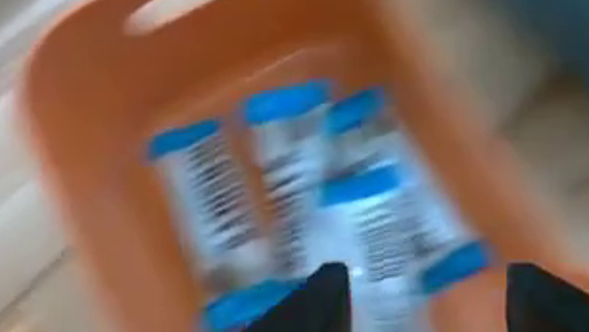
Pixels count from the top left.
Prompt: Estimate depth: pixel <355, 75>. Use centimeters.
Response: 28.5

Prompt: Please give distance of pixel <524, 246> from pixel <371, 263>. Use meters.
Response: 0.060

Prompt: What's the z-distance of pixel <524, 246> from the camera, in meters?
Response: 0.224

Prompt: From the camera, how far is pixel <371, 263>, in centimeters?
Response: 24.4

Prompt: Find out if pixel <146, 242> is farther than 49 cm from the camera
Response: no

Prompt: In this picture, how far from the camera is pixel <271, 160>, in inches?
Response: 10.5

